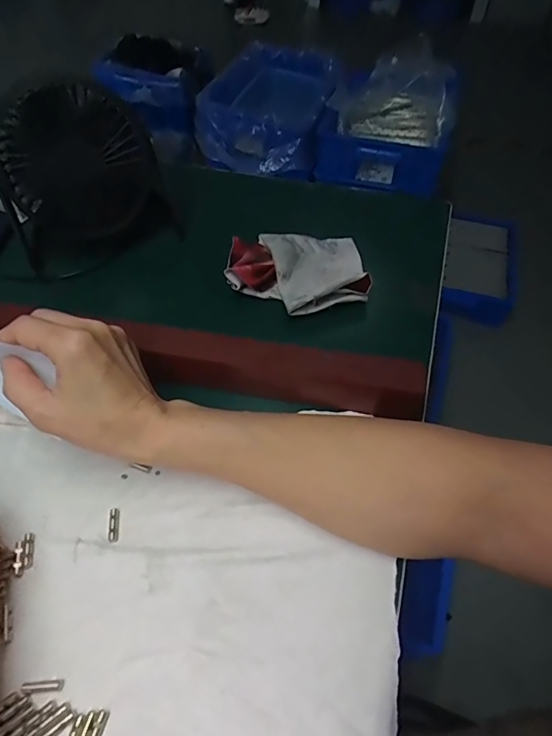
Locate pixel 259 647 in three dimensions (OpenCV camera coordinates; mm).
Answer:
(-9, 152, 243)

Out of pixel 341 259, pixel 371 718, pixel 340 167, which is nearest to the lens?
pixel 371 718

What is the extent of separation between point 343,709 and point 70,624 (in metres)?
0.155

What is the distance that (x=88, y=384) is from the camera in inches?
9.98

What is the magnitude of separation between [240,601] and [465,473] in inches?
5.72

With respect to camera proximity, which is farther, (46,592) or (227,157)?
(227,157)

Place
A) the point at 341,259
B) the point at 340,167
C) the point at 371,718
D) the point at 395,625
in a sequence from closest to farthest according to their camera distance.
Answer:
the point at 371,718 < the point at 395,625 < the point at 341,259 < the point at 340,167

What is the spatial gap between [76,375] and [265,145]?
1089 mm

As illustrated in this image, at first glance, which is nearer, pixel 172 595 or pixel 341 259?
pixel 172 595

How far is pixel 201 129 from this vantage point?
1180 mm

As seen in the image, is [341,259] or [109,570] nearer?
[109,570]

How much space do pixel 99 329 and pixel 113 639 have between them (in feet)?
0.574

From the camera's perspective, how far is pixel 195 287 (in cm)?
51.3

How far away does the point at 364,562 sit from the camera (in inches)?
10.41

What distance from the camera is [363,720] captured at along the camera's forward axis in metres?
0.222

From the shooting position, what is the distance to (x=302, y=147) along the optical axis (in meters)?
1.127

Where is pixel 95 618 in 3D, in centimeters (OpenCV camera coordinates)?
(-10.3, 14.2, 25.4)

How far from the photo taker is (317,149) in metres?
1.106

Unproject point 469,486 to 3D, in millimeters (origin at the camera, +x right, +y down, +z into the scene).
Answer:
(102, 62, 235)

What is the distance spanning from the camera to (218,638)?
0.810 feet

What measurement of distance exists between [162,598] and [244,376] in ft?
0.502

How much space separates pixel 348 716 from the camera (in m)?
0.224

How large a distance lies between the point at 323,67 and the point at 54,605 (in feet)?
5.053
